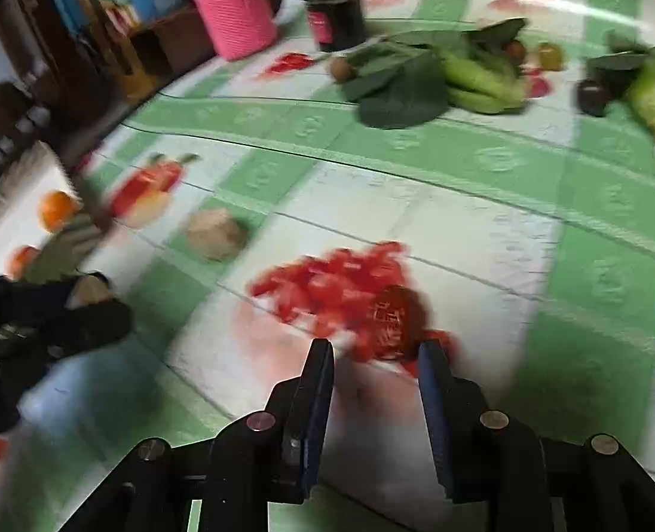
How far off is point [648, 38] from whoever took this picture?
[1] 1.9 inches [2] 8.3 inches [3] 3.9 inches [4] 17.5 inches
[2]
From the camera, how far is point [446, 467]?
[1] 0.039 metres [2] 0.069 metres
[2]
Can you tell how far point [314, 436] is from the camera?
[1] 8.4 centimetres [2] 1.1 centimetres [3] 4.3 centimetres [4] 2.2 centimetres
[1]
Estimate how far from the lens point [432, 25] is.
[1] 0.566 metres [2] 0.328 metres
[2]
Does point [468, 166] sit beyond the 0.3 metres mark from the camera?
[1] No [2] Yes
[1]
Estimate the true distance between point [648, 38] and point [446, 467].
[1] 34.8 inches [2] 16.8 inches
[2]
